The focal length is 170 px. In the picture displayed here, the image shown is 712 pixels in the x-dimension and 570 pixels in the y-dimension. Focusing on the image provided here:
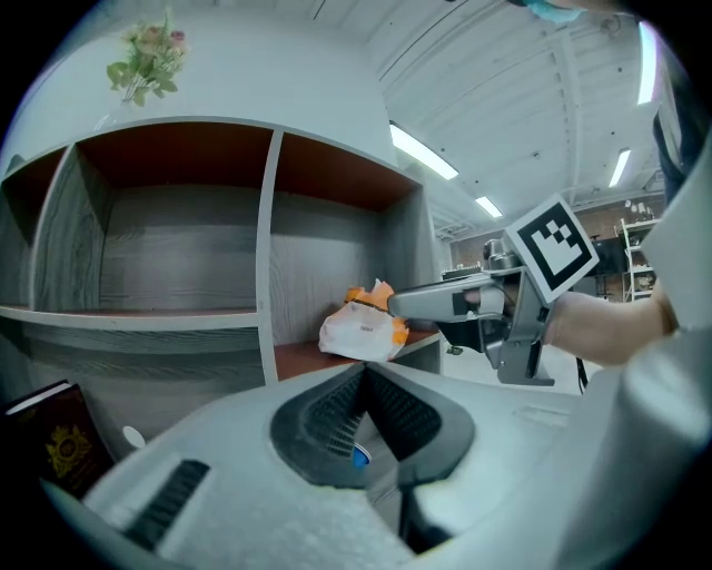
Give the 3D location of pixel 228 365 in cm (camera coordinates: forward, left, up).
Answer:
(19.8, 19.3, -12.2)

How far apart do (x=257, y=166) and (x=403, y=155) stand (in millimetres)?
2511

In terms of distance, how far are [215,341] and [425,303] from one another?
0.281 meters

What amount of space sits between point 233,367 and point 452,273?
2694mm

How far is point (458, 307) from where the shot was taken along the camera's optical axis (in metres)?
0.138

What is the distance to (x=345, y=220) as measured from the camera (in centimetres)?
33.3

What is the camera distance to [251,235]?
0.237 m

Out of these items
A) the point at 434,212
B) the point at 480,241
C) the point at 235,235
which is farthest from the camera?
the point at 480,241

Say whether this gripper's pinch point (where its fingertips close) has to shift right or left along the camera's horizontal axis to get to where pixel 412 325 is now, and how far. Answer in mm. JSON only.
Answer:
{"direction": "right", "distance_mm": 96}

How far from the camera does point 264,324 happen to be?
0.427 feet

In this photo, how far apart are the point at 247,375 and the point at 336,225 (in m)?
0.307

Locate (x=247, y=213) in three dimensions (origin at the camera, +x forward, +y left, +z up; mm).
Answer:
(234, 182, 115)

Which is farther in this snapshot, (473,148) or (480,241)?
(480,241)

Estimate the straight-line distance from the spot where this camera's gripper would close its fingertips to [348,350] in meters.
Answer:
0.081

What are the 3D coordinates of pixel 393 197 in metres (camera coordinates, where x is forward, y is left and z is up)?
(0.318, -0.071, 0.176)

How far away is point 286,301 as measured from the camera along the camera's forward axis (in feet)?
0.858

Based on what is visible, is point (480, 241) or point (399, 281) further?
point (480, 241)

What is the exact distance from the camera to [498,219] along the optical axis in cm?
377.3

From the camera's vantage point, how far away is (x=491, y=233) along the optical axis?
162.04 inches

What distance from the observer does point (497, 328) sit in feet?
0.491

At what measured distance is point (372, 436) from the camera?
31.0cm

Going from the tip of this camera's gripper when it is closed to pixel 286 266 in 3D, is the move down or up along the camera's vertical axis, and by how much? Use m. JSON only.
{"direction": "up", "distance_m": 0.082}

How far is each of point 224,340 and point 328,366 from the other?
0.545 ft

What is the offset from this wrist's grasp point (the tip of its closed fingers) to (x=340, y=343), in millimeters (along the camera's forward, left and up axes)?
(77, 28, -16)

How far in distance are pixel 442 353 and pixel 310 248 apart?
11.65 inches

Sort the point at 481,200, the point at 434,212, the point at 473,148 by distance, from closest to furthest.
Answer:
the point at 473,148 → the point at 481,200 → the point at 434,212

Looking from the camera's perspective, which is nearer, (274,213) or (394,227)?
(274,213)
